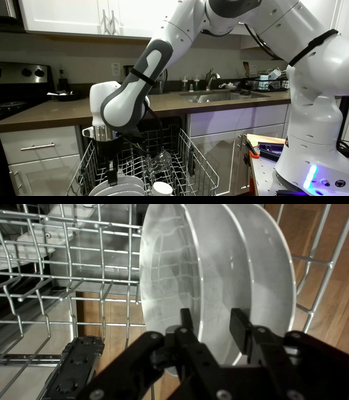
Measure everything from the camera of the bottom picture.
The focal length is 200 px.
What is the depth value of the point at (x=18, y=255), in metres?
Roughly 0.304 metres from the viewpoint.

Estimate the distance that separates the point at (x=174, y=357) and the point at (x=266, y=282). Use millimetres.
Roughly 101 millimetres.

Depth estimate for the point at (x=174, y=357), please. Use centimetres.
Approximately 12.0 centimetres.

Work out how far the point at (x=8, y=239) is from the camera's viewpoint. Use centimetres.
29.2 centimetres from the camera.

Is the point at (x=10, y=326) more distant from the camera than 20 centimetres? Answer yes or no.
Yes

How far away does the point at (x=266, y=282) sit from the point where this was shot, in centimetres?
Close to 16.5 centimetres.

